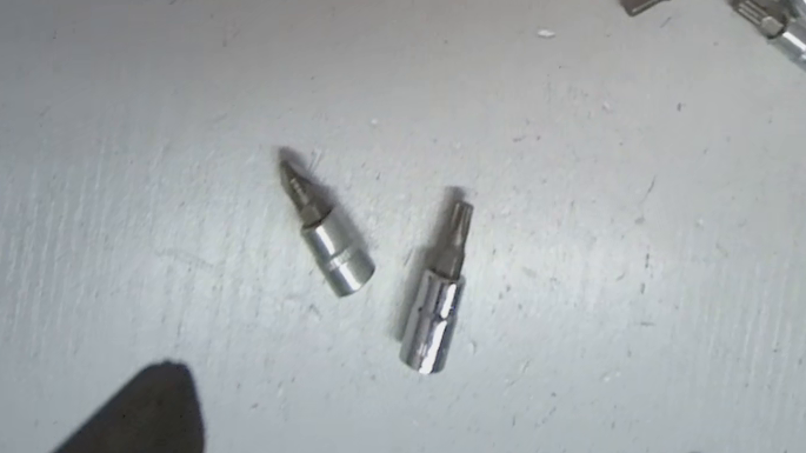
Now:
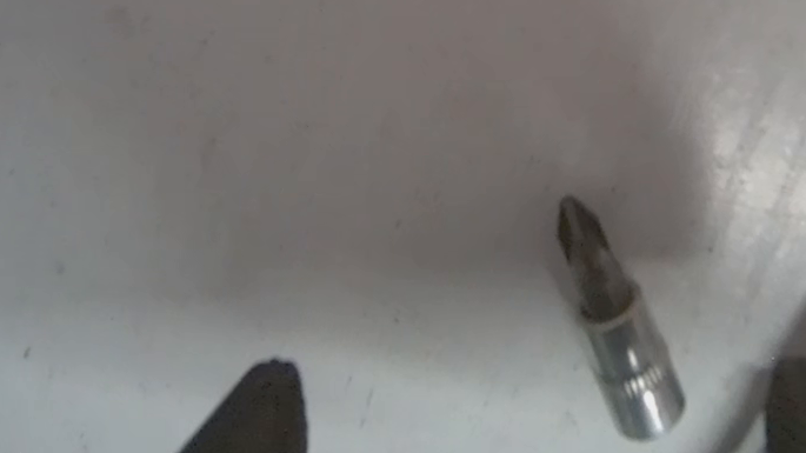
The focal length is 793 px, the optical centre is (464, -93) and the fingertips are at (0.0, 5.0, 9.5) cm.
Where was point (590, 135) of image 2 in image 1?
[294, 123]
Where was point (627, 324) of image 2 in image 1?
[328, 224]
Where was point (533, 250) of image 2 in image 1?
[272, 201]
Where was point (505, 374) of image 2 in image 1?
[266, 287]
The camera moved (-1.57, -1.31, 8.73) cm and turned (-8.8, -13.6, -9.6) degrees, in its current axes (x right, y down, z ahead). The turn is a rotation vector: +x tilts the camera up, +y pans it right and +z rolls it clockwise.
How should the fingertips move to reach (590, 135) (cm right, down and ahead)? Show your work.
In image 1: (294, 123)
Lens distortion: small
Without the rotation = (294, 123) rotated by (8.8, 13.6, 9.6) degrees = (464, -21)
Disparity in y = -21 - 135 = -156 px
Pixels from centre = -21 - (-93) = 72 px
Depth = (focal length × move down - pixels from centre × move ahead) / disparity = (793 × (-1.31) - 72 × 8.73) / (-156) = (-1038.83 - 628.56) / (-156) = -1667.39 / (-156) = 10.7 cm
Right of the camera ≈ 1.7 cm
Down from the camera ≈ 2.9 cm
From the fingertips = (right, down, depth) - fingertips = (1.7, 2.9, 10.7) - (0.0, 5.0, 9.5) = (1.7, -2.1, 1.2) cm
Would closing now pinch that exact spot? no
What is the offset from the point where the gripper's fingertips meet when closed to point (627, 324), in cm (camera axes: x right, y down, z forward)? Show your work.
In image 1: (328, 224)
Lens distortion: small
Without the rotation = (328, 224) rotated by (8.8, 13.6, 9.6) degrees = (481, 76)
Disparity in y = 76 - 324 = -248 px
Pixels from centre = 76 - (-93) = 169 px
Depth = (focal length × move down - pixels from centre × move ahead) / disparity = (793 × (-1.31) - 169 × 8.73) / (-248) = (-1038.83 - 1475.37) / (-248) = -2514.2 / (-248) = 10.1 cm
Right of the camera ≈ 2.1 cm
Down from the camera ≈ 5.0 cm
From the fingertips = (right, down, depth) - fingertips = (2.1, 5.0, 10.1) - (0.0, 5.0, 9.5) = (2.1, 0.0, 0.6) cm
Would closing now pinch that exact spot? maybe
